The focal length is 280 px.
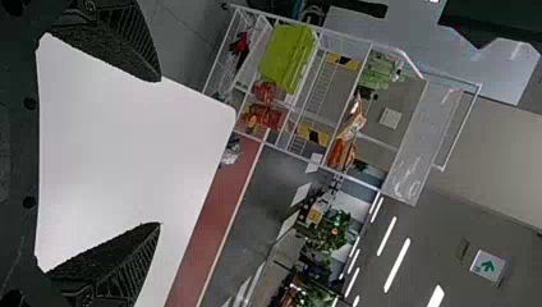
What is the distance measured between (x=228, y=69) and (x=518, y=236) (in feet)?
10.221

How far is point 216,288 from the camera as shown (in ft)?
12.924

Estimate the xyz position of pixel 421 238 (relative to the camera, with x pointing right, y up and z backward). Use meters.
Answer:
(2.896, -1.667, -5.306)

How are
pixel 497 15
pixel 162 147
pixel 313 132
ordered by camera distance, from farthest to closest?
pixel 313 132 > pixel 497 15 > pixel 162 147

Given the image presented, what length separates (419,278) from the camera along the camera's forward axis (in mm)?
4526

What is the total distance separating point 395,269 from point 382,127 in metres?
5.138

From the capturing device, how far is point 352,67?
2172 millimetres

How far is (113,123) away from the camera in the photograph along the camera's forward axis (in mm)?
338

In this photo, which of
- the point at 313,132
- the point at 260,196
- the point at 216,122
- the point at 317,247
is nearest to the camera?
the point at 216,122

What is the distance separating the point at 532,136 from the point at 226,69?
2040 mm

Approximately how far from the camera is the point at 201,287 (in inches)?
130.71

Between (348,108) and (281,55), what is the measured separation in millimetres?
471

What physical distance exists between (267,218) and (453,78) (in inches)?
153.41

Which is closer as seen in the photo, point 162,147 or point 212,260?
point 162,147

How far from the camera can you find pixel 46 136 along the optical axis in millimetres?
274

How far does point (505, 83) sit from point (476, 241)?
2357mm

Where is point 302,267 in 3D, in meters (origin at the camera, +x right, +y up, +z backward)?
(1.084, -4.032, -9.615)

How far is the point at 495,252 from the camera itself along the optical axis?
2.888 metres

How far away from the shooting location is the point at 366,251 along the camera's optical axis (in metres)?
9.529

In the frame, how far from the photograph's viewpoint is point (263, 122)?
164.4 centimetres

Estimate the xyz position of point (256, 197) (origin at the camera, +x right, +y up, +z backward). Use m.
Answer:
(-0.212, -0.645, -3.944)

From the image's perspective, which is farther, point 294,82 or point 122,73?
point 294,82
